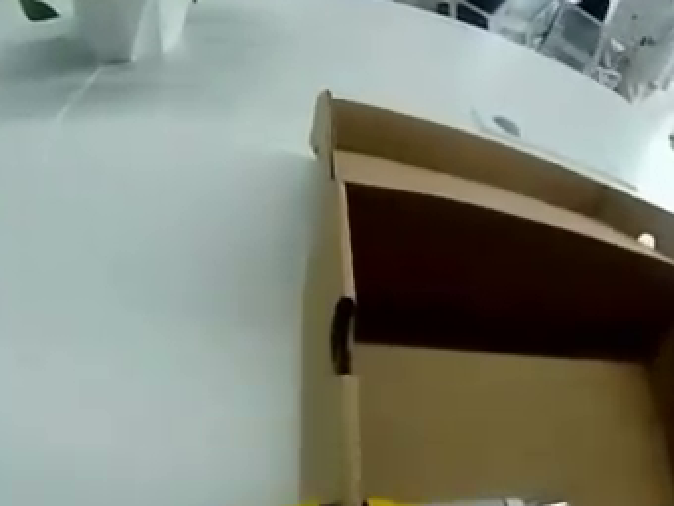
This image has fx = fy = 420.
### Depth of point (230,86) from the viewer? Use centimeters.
40.3 cm

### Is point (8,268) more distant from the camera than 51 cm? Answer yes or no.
no

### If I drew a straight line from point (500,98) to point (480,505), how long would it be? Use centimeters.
56.5 cm

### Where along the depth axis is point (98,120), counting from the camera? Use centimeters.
32.9 cm

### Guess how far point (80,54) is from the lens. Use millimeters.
425 mm

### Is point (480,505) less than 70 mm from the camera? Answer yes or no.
no

